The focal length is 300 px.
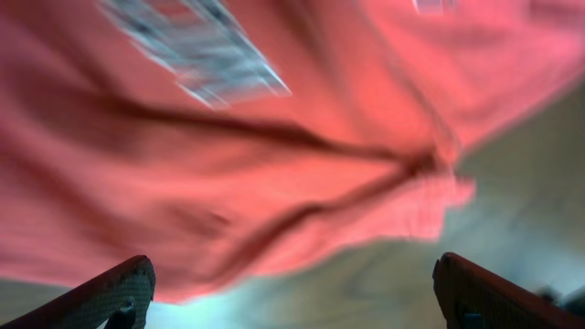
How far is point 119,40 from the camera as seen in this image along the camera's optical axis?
12.1cm

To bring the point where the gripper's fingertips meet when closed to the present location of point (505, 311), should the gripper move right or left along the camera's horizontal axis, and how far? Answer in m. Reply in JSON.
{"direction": "right", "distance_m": 0.048}

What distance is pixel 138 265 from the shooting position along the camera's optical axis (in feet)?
0.283

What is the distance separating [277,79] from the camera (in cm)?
15.8

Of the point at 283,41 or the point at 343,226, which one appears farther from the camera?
the point at 343,226

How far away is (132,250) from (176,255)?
2.3cm

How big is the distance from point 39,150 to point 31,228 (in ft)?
0.122

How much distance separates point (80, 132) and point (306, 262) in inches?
6.37

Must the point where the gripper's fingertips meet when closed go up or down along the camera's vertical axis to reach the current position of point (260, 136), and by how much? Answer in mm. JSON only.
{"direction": "up", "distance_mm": 50}

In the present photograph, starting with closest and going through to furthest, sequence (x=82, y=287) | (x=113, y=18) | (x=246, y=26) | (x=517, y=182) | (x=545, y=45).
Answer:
(x=82, y=287), (x=113, y=18), (x=246, y=26), (x=545, y=45), (x=517, y=182)

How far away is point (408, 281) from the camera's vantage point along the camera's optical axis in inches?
11.62

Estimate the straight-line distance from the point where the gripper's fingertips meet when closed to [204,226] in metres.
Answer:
0.091

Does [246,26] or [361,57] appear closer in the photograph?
[246,26]

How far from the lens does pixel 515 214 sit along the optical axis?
1.152 feet

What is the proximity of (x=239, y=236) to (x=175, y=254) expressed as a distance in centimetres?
3.8

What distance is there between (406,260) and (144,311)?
0.808 feet

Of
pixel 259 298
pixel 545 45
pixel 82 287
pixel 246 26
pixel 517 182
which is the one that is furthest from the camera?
pixel 517 182

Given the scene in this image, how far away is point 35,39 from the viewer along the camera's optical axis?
11.0 centimetres

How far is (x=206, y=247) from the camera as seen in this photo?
0.578 feet

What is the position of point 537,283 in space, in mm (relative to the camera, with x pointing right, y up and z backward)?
(400, -195, -484)

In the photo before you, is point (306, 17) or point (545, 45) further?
point (545, 45)

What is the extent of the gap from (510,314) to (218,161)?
135 millimetres

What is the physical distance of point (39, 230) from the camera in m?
0.133

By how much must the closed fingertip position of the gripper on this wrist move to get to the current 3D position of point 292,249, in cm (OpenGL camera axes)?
(-0.2, -2.6, -11.3)

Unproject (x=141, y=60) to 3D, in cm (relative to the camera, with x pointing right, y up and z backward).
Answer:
(-6.7, 4.5, -12.7)

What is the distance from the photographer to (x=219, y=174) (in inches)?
6.42

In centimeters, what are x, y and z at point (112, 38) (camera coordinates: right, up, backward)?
(-7.5, 5.2, -12.0)
